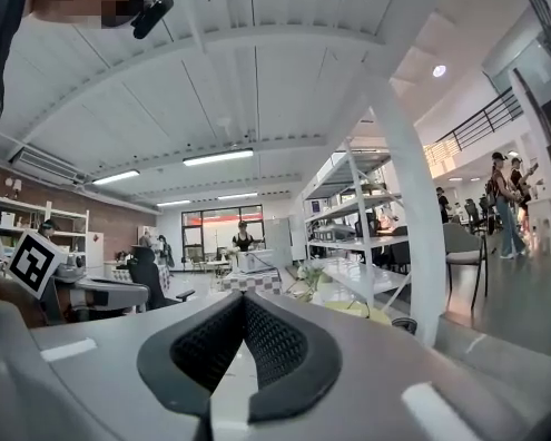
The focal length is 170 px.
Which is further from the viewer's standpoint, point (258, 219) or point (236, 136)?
point (258, 219)

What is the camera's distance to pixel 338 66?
1.436 metres

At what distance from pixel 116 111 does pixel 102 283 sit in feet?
8.344

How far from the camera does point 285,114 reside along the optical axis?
2.199m

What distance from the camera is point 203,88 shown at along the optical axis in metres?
1.454

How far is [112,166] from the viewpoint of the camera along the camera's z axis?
2.393 metres

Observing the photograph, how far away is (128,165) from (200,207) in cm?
223.9

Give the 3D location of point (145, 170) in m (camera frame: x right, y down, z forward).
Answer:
(-2.578, -0.975, 2.634)

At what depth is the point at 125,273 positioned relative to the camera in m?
1.911

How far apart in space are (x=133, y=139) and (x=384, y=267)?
4.427 metres

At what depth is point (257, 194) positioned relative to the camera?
15.479 ft

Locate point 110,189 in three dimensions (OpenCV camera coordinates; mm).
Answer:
(-4589, -798, 3298)

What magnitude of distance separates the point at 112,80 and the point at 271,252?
256.4cm

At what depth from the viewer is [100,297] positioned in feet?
0.438

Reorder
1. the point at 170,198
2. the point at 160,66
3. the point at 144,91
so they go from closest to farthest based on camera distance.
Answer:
the point at 160,66 < the point at 144,91 < the point at 170,198

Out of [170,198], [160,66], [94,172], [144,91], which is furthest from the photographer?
[170,198]

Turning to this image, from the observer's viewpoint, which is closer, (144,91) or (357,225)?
(144,91)

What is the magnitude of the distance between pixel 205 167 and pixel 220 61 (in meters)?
2.527

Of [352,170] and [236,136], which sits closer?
[352,170]

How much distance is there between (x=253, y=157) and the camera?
11.137 feet

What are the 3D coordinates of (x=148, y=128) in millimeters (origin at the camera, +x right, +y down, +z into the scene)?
(-1825, -1350, 1805)

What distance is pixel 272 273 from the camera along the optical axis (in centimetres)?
193.1

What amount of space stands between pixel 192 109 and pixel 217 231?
322.9 cm
